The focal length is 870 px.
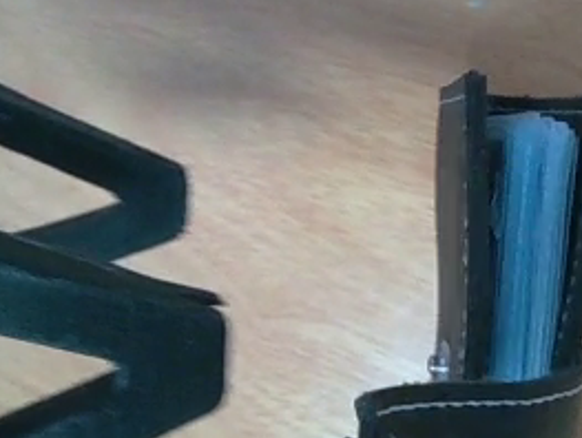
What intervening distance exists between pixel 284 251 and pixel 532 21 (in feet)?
0.297

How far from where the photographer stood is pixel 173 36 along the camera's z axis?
259 mm

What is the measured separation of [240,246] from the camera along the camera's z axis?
249 mm

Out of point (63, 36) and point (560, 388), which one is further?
point (63, 36)

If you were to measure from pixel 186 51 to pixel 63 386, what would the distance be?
0.121m

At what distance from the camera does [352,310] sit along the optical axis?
0.228 m

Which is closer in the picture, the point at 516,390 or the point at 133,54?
the point at 516,390

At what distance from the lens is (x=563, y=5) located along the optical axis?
190 millimetres

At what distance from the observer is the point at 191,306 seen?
0.116 m

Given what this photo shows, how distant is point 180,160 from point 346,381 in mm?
82

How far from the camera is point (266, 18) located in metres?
0.239

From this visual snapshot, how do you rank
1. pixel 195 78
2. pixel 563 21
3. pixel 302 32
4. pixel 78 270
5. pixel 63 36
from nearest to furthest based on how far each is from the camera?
pixel 78 270 < pixel 563 21 < pixel 302 32 < pixel 195 78 < pixel 63 36

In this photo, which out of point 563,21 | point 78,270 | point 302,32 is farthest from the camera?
point 302,32

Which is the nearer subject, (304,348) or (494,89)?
(494,89)

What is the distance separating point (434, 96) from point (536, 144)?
0.274ft

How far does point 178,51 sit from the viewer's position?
259 mm

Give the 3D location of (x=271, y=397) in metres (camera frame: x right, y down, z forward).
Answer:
(-0.005, 0.049, 0.246)

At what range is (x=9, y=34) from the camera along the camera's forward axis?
304 millimetres

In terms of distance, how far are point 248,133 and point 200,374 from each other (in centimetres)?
13.4

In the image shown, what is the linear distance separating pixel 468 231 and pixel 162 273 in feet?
0.492

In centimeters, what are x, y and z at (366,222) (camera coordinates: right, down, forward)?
(2.0, 0.1, 22.4)

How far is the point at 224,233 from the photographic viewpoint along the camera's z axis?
0.828 feet

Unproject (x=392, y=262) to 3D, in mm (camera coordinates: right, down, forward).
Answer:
(26, 11, 220)
